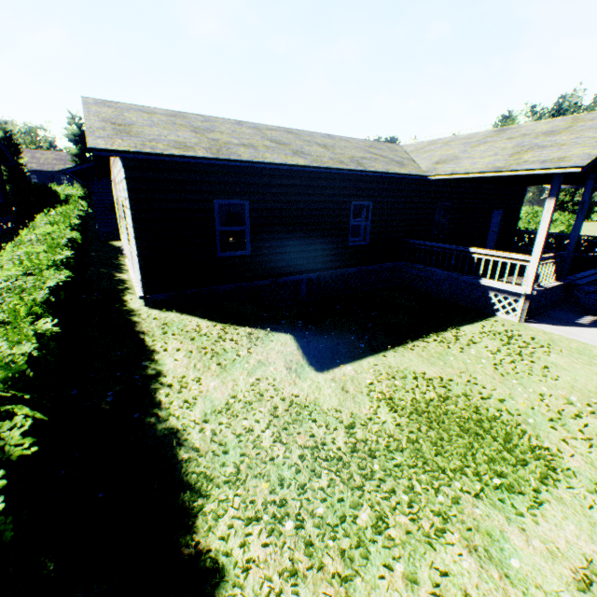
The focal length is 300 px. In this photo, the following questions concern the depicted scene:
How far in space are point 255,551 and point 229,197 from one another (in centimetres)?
783

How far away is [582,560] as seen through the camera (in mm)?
3188

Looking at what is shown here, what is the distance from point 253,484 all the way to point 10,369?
312 centimetres

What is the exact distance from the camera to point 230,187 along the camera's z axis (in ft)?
27.6

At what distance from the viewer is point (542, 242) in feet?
28.1

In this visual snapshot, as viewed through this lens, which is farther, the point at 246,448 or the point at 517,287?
the point at 517,287

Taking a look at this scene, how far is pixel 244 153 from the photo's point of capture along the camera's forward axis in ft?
25.3

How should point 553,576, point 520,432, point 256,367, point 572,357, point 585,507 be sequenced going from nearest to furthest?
point 553,576, point 585,507, point 520,432, point 256,367, point 572,357

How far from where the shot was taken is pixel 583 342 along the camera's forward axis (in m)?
8.15

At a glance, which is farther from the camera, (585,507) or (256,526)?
(585,507)

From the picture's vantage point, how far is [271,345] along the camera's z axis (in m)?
7.20

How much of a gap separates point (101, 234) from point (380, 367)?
20502 mm

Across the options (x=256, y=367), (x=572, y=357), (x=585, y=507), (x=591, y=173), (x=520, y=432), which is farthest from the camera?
(x=591, y=173)

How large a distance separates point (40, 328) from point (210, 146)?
5594mm

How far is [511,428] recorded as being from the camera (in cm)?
498

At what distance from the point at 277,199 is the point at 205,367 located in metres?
5.58

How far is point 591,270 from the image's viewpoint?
39.3 ft

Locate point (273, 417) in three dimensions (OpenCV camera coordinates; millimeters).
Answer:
(-423, 2034, 5105)

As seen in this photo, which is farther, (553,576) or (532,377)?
(532,377)

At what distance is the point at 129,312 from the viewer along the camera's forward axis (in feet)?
25.6

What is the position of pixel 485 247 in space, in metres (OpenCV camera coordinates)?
(10.36, -2.82, 16.53)

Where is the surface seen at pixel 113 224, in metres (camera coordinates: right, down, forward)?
(-12.26, -4.91, 19.77)

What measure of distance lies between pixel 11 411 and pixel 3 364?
544 mm
